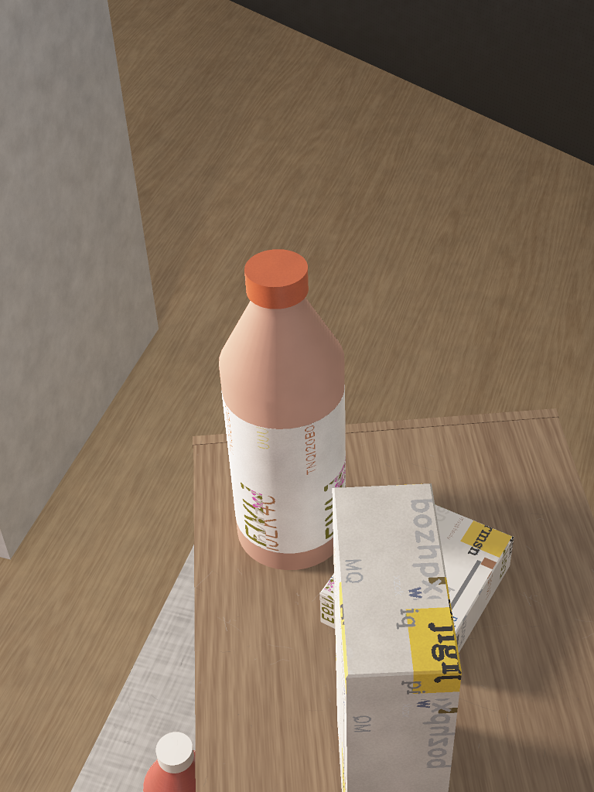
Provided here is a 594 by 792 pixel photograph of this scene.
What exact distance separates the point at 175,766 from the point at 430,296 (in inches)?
92.91

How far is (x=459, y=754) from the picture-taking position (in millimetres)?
547

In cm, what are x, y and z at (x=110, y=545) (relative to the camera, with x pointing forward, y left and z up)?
(252.3, 42.1, -33.8)

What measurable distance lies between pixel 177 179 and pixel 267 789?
3253 mm

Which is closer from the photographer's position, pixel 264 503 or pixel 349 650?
pixel 349 650

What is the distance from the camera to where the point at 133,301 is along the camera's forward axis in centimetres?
288.0

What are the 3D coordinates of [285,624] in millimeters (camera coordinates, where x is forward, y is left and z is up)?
(607, 6, -124)

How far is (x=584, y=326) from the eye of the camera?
302.4 cm

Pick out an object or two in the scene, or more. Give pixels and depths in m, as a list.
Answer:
- box (393, 641): 0.390 m

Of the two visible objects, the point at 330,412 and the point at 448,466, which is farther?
the point at 448,466

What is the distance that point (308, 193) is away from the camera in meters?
3.553

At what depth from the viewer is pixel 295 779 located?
0.540 meters

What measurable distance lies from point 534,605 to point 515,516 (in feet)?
0.211

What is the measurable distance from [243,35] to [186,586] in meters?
3.531

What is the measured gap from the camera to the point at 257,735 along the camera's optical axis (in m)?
0.558

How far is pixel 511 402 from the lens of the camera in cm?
281.7

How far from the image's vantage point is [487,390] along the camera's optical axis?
2.851 meters

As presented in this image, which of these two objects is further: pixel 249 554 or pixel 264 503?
pixel 249 554
